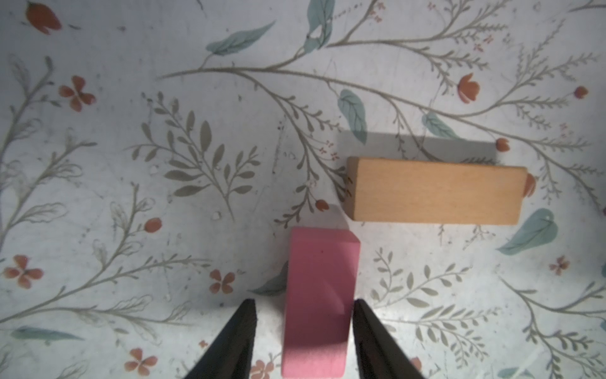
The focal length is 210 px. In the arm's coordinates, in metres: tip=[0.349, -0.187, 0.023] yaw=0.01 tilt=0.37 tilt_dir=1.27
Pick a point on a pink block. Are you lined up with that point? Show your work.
Pink block: pixel (319, 279)
Where the gripper would land: (303, 309)
Error right in the picture ≈ 0.005 m
Error up in the picture ≈ 0.018 m
Picture right, in the arm's axes = (cos(yaw), sin(yaw)) = (cos(0.01), sin(0.01)) = (1.000, 0.010)
Picture up, in the arm's axes = (-sin(yaw), cos(yaw)) = (-0.010, 1.000)
Move = error right × picture right + error up × picture up = 0.005 × (1.000, 0.010) + 0.018 × (-0.010, 1.000) = (0.005, 0.018) m
Target = tip + move = (0.349, -0.187) + (0.005, 0.018) = (0.354, -0.169) m
Distance to move = √(0.005² + 0.018²) = 0.019 m
Lined up (within 0.02 m)? 0.019 < 0.02, so yes
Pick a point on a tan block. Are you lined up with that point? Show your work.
Tan block: pixel (436, 191)
Where the gripper would land: (303, 309)
Error right in the picture ≈ 0.054 m
Error up in the picture ≈ 0.049 m
Picture right, in the arm's axes = (cos(yaw), sin(yaw)) = (cos(0.01), sin(0.01)) = (1.000, 0.010)
Picture up, in the arm's axes = (-sin(yaw), cos(yaw)) = (-0.010, 1.000)
Move = error right × picture right + error up × picture up = 0.054 × (1.000, 0.010) + 0.049 × (-0.010, 1.000) = (0.054, 0.050) m
Target = tip + move = (0.349, -0.187) + (0.054, 0.050) = (0.403, -0.137) m
Distance to move = √(0.054² + 0.050²) = 0.074 m
Lined up (within 0.02 m)? 0.074 ≥ 0.02, so no
